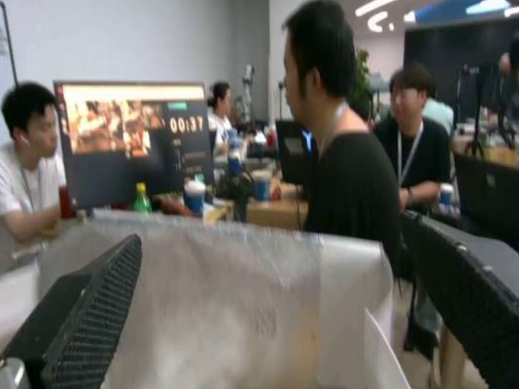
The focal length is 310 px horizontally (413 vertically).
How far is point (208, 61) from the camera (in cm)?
471.8
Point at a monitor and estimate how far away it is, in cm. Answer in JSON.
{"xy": [127, 133], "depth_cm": 122.0}
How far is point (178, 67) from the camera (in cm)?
403.3
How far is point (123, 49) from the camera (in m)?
3.18
